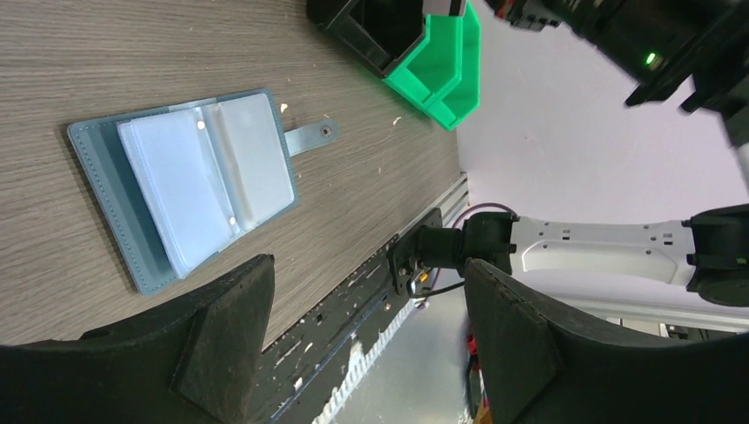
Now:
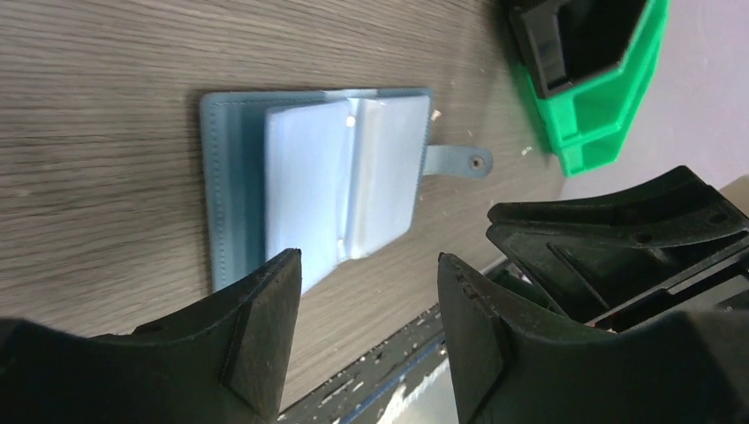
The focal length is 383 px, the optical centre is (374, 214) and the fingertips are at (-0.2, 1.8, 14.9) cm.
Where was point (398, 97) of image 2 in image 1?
[235, 99]
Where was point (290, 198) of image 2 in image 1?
[165, 194]
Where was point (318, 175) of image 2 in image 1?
[185, 169]
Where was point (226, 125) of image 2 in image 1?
[93, 145]
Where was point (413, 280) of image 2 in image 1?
[324, 246]
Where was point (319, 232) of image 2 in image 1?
[208, 215]
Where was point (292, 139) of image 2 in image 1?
[148, 143]
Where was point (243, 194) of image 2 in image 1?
[126, 196]
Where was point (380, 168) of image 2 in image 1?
[243, 158]
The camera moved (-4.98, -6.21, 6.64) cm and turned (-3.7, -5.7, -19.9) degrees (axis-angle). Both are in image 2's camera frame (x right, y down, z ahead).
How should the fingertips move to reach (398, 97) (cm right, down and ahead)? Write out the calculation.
Match in image 1: (235, 99)
Lens distortion: small
With the camera's turn undone = (235, 99) rotated by (3.7, 5.7, 19.9) degrees = (324, 41)
Parallax in x = 324 - 398 = -74 px
Pixels from centre = 324 - 374 = -50 px
Depth = (focal length * move right - pixels from centre * move ahead) / parallax = (383 * (-4.98) - (-50) * 6.64) / (-74) = (-1907.34 - (-332)) / (-74) = -1575.34 / (-74) = 21.3 cm
Right of the camera = (x - centre x) * depth / focal length = (398 - 374) * 21.3 / 383 = 1.3 cm
Down from the camera = (y - centre y) * depth / focal length = (97 - 214) * 21.3 / 383 = -6.5 cm
From the fingertips = (right, down, depth) - fingertips = (1.3, -6.5, 21.3) - (-0.2, 1.8, 14.9) = (1.5, -8.3, 6.4) cm
Would the fingertips close on that exact spot? no
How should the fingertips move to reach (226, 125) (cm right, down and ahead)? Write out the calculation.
Match in image 1: (93, 145)
Lens distortion: small
With the camera's turn undone = (93, 145) rotated by (3.7, 5.7, 19.9) degrees = (184, 42)
Parallax in y = 42 - 125 = -83 px
Pixels from centre = 42 - 214 = -172 px
Depth = (focal length * move down - pixels from centre * move ahead) / parallax = (383 * (-6.21) - (-172) * 6.64) / (-83) = (-2378.43 - (-1142.08)) / (-83) = -1236.35 / (-83) = 14.9 cm
Right of the camera = (x - centre x) * depth / focal length = (226 - 374) * 14.9 / 383 = -5.8 cm
Down from the camera = (y - centre y) * depth / focal length = (125 - 214) * 14.9 / 383 = -3.5 cm
From the fingertips = (right, down, depth) - fingertips = (-5.8, -3.5, 14.9) - (-0.2, 1.8, 14.9) = (-5.6, -5.3, 0.0) cm
Would the fingertips close on that exact spot? no
